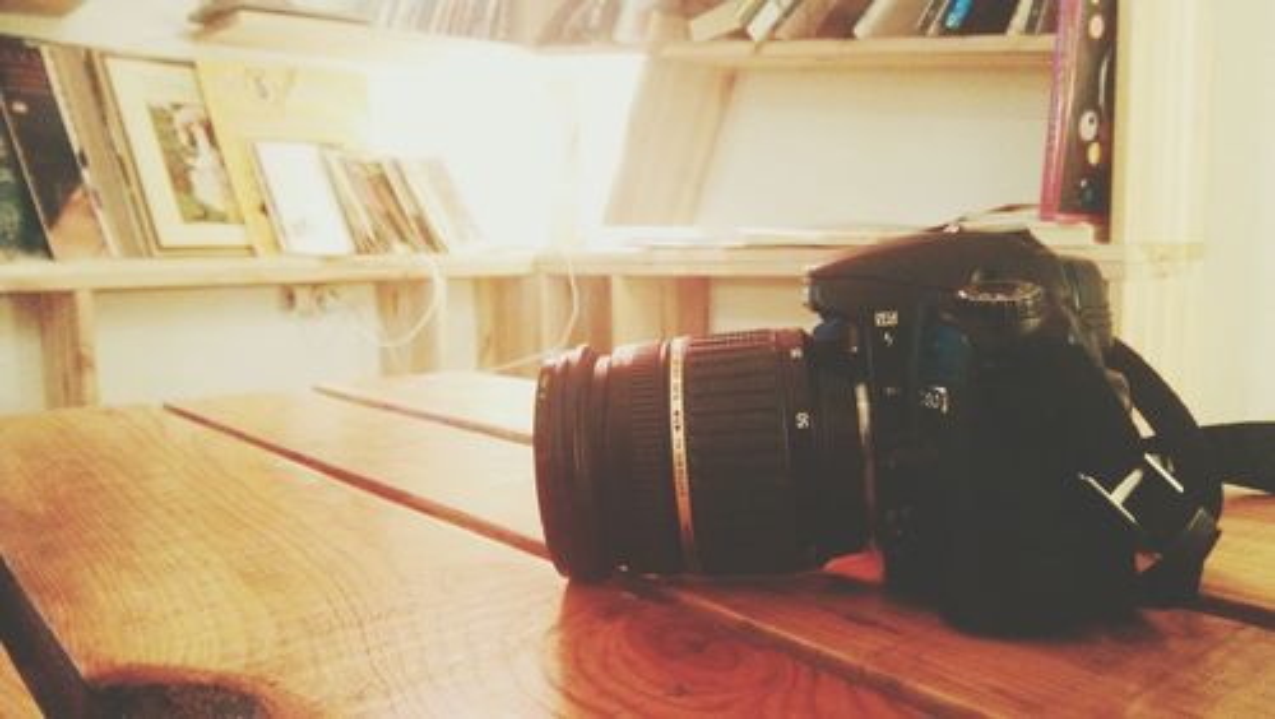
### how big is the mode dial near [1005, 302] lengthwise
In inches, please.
0.9 inches

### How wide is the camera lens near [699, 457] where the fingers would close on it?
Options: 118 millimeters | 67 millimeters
67 millimeters

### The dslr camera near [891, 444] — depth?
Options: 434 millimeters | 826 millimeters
434 millimeters

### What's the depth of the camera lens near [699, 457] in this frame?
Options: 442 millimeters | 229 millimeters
442 millimeters

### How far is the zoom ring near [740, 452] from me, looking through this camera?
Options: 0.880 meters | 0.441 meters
0.441 meters

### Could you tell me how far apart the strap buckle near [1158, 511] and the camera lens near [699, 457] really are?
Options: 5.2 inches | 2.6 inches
5.2 inches

